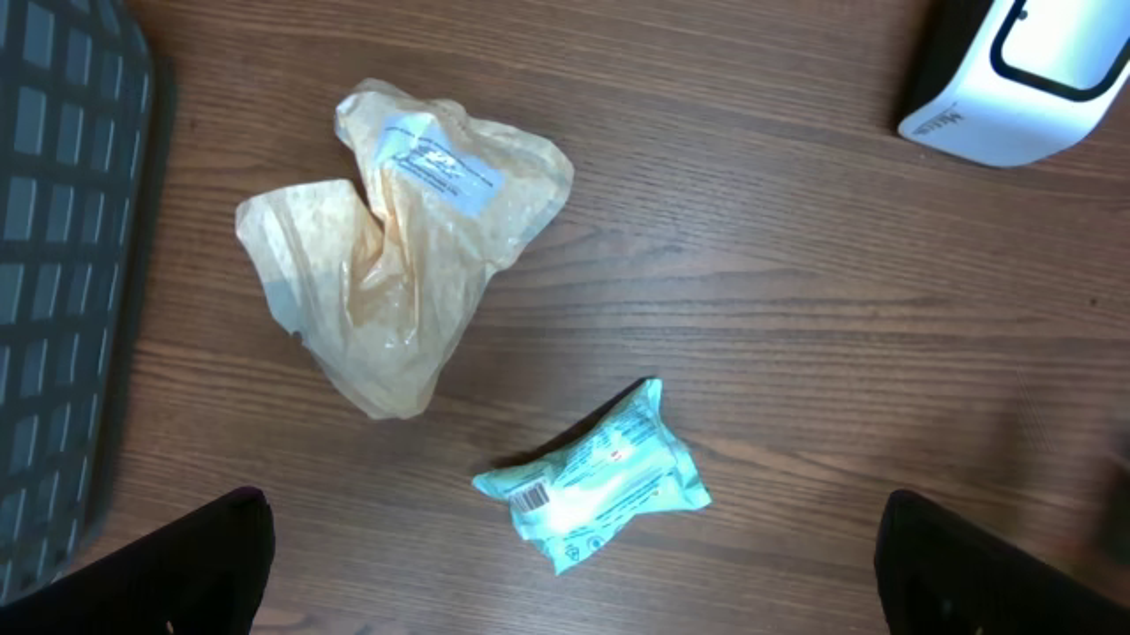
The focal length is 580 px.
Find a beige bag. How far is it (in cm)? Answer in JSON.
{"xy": [375, 276], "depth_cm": 30.7}
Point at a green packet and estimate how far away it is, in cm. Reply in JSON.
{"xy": [622, 475], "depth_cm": 34.0}
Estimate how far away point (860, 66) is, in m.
0.375
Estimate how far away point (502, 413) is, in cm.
37.5
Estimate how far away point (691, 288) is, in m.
0.377
